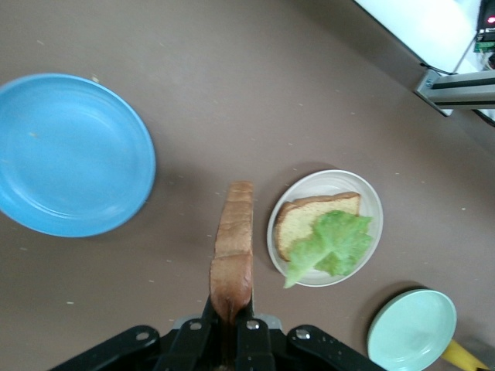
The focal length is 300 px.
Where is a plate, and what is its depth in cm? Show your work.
Pixel: (78, 154)
Endpoints: (77, 76), (77, 236)
Span in the image = 236 - 76 = 160 px
Actual span: about 19.9 cm
Depth = focal length * actual span / span in the image = 300 * 19.9 / 160 = 37.3 cm
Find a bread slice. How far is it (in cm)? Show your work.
Pixel: (296, 216)
Endpoints: (275, 239), (345, 192)
Span in the image = sqrt((345 - 275)^2 + (239 - 192)^2) = 84 px
Actual span: about 13.6 cm
Depth = focal length * actual span / span in the image = 300 * 13.6 / 84 = 48.6 cm
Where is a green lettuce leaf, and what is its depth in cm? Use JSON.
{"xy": [339, 241], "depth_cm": 46.1}
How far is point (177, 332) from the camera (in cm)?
12.0
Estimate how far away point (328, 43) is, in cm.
42.7
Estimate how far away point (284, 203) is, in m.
0.460
